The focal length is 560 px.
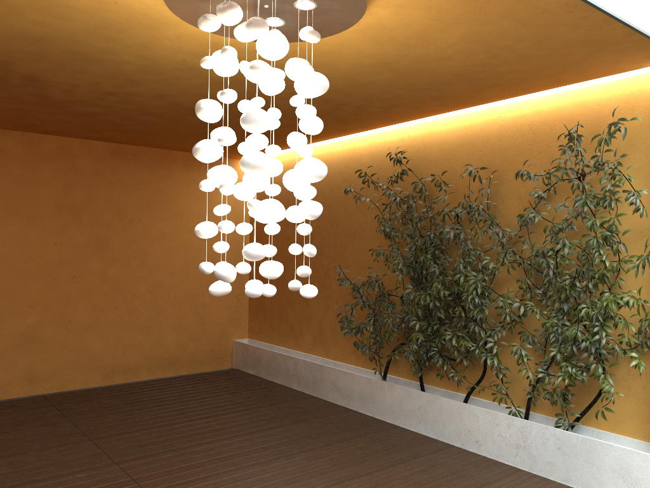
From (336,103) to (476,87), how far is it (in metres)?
1.21

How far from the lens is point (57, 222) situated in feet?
21.6

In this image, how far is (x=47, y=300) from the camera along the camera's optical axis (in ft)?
21.4

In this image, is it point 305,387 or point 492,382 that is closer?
point 492,382

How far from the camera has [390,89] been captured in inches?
177

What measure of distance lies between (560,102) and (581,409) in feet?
7.89

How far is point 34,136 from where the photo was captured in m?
6.45

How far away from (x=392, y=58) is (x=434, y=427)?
3261 mm

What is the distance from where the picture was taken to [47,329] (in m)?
6.53

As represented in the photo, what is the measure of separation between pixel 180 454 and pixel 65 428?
1.38 metres

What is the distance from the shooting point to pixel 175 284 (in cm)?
751

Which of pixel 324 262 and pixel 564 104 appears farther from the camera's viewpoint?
pixel 324 262

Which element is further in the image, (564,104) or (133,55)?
(564,104)

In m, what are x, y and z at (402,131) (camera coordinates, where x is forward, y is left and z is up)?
(5.85, -0.80, 1.17)

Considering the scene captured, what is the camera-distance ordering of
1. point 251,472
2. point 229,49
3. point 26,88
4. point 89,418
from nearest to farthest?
point 229,49 → point 251,472 → point 26,88 → point 89,418

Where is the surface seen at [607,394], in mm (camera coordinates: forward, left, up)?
(4171, -2090, -1117)

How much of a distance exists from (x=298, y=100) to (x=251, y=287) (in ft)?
3.59

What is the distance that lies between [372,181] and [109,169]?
3394mm

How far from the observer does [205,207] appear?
778 centimetres

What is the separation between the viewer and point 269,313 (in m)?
7.77

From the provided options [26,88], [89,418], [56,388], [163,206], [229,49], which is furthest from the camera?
[163,206]

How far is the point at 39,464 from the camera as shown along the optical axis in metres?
4.40

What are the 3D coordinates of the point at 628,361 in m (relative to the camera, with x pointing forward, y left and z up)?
(4.05, -2.19, -0.84)
